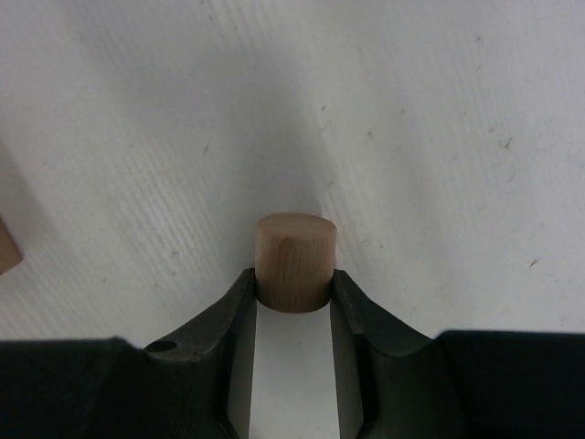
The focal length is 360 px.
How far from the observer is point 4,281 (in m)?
0.14

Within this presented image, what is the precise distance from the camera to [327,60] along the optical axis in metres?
0.13

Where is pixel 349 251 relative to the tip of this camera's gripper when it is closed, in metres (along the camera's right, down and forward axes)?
(0.022, -0.007, 0.000)

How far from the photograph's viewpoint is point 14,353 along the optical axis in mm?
34

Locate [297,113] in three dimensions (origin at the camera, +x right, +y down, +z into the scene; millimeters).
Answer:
(-1, -41, 131)

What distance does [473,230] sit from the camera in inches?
5.99

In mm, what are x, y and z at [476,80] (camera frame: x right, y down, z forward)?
(66, -54, 133)

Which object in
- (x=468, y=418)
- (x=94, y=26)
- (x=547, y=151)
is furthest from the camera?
(x=547, y=151)

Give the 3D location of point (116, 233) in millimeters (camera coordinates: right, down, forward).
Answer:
(-71, 3, 137)

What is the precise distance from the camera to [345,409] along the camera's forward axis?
0.08 m

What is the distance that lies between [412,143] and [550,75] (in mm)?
57

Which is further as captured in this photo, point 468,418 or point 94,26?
point 94,26

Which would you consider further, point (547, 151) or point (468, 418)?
point (547, 151)

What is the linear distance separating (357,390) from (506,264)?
0.406 feet

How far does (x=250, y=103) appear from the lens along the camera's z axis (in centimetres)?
12.8

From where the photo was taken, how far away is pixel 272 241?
0.408 ft

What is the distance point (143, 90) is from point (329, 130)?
0.220ft

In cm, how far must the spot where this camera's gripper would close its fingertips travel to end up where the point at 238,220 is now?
3.1

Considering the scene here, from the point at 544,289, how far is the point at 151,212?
0.18 m

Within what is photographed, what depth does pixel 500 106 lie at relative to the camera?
0.14 metres

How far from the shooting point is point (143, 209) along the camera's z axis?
0.446 ft

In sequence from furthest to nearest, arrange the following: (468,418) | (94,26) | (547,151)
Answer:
(547,151), (94,26), (468,418)

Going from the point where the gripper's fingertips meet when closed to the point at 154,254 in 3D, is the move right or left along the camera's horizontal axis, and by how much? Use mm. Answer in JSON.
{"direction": "left", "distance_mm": 56}

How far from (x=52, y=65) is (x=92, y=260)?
0.07m

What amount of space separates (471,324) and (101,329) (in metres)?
0.16

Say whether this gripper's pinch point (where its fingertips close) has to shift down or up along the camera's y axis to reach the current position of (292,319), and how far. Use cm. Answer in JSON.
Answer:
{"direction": "down", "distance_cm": 2.3}

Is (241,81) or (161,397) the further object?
(241,81)
